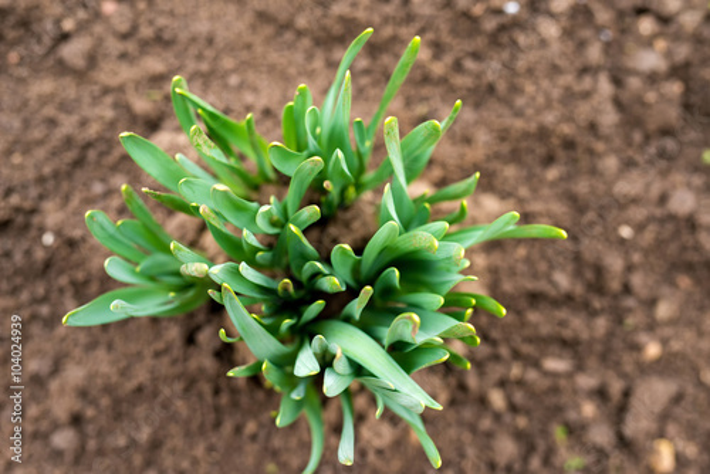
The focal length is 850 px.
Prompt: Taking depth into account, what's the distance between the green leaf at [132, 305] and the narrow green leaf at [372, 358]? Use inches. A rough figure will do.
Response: 5

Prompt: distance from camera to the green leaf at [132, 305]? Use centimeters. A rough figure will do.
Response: 43

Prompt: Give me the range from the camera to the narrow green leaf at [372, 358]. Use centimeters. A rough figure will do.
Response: 42

